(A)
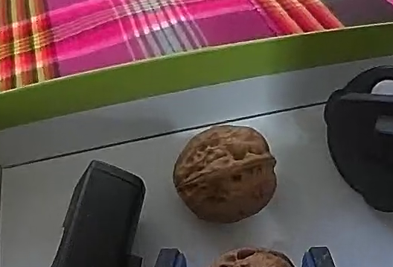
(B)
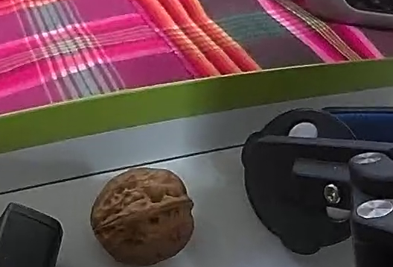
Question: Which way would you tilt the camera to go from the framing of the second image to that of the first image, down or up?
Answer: Down.

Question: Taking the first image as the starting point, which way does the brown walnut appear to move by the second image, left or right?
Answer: Left.

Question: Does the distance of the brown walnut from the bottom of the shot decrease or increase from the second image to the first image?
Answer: Increase.

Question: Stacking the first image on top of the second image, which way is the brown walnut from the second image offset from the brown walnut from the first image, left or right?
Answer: Left.

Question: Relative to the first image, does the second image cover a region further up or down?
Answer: Up.

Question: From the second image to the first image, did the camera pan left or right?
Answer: Left.

